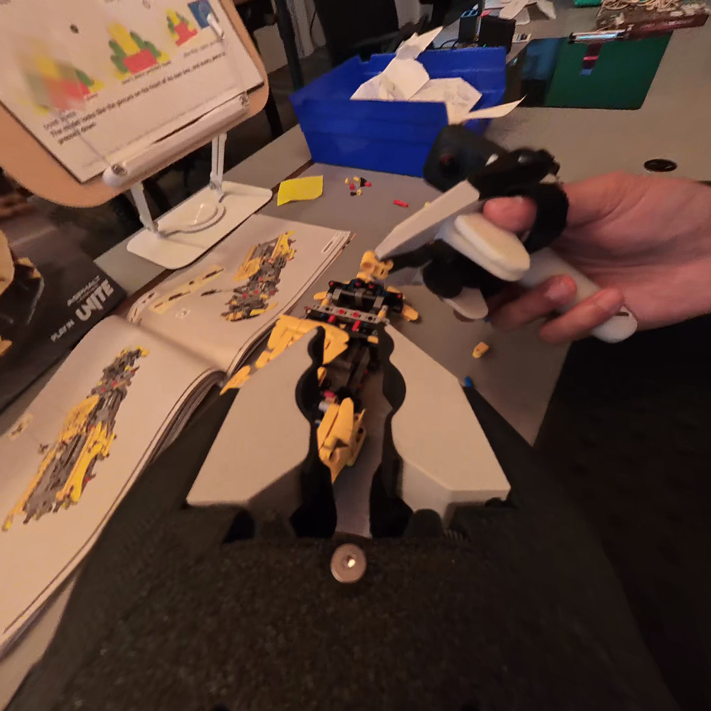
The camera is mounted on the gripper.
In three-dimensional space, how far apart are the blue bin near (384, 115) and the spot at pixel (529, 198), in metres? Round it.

Roughly 0.39m in a straight line.

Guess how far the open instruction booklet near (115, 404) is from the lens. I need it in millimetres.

Close to 298mm.

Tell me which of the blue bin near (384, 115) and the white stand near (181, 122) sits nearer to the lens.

Going with the white stand.

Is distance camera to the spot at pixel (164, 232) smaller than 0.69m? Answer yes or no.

Yes.

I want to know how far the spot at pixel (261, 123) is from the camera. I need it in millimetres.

Depth: 2774mm.

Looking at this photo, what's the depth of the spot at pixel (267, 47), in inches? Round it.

143in.

